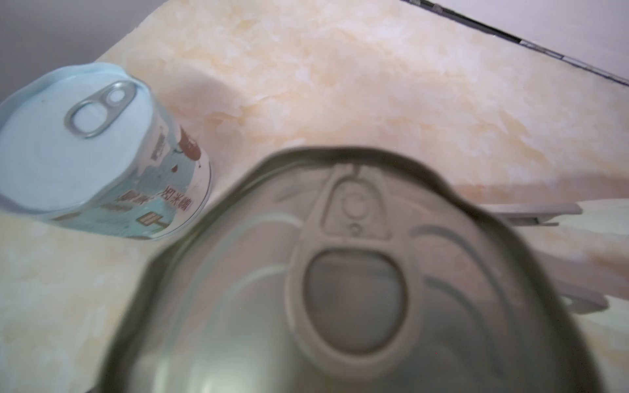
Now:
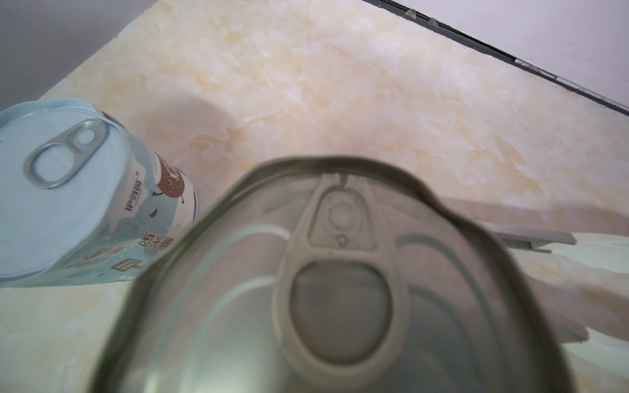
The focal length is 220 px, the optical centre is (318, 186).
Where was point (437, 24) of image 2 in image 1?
[441, 9]
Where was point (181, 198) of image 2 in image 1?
[198, 163]
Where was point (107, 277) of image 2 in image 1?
[132, 231]
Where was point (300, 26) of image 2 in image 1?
[308, 12]
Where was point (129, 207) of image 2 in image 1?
[154, 157]
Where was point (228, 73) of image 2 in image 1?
[240, 56]
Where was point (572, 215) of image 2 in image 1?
[579, 184]
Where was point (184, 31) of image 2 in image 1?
[199, 20]
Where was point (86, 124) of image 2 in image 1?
[117, 85]
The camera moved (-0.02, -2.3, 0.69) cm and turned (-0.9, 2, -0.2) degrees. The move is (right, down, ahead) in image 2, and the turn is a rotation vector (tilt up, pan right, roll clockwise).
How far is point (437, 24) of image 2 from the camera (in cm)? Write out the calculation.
In image 1: (441, 9)
Lens distortion: small, but non-square pixels can throw off triangulation
Depth by eye ≈ 23.8 cm
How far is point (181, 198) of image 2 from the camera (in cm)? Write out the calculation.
In image 1: (198, 163)
Lens distortion: small
With the camera's turn undone = (198, 163) rotated by (0.9, -2, 0.2) degrees = (188, 159)
Parallax in y = 159 - 198 = -39 px
Pixels from centre = 159 - 186 = -27 px
Depth = (focal length · move down - pixels from centre · move ahead) / parallax = (220 · (-2.3) - (-27) · 0.69) / (-39) = (-506 - (-18.63)) / (-39) = -487.37 / (-39) = 12.5 cm
